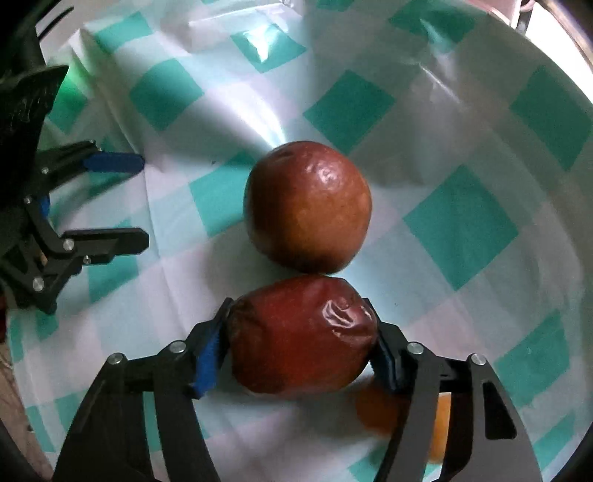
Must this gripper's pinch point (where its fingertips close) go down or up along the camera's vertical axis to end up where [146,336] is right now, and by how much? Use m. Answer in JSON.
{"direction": "down", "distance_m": 0.021}

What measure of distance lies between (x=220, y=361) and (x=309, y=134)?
152mm

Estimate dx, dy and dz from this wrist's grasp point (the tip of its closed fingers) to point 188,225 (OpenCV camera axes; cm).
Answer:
(-7.7, -5.0, 1.6)

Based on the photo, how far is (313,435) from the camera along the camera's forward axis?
95 millimetres

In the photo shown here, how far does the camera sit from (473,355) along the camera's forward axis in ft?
0.211

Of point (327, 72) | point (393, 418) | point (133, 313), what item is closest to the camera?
point (393, 418)

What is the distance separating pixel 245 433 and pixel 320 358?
0.078 metres

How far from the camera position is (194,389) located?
0.191 feet

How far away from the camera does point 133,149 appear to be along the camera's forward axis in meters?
0.154

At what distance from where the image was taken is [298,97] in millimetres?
153

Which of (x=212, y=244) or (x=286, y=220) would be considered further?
(x=212, y=244)

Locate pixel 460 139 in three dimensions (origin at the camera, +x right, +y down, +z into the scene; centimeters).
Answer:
(9.2, -6.0, 9.5)

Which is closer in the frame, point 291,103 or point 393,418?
point 393,418

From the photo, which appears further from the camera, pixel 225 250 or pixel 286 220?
pixel 225 250

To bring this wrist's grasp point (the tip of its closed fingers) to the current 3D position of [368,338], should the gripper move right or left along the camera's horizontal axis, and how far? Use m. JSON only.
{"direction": "right", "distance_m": 0.026}

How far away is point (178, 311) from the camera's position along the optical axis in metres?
0.121

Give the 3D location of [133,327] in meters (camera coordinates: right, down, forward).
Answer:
(-0.107, 0.054, 0.113)

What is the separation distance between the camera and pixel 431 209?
111mm

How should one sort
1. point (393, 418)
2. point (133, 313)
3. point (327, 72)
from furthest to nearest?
point (327, 72) > point (133, 313) > point (393, 418)

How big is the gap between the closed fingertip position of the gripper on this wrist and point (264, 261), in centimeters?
3.5

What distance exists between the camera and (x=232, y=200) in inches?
6.09

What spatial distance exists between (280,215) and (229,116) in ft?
0.369

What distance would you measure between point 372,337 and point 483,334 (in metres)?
0.078

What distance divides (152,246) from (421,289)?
175mm

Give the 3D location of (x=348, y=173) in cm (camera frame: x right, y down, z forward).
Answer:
(2.1, -3.0, 9.1)

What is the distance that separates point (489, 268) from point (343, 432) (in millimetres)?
122

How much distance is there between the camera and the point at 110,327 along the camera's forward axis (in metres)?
0.111
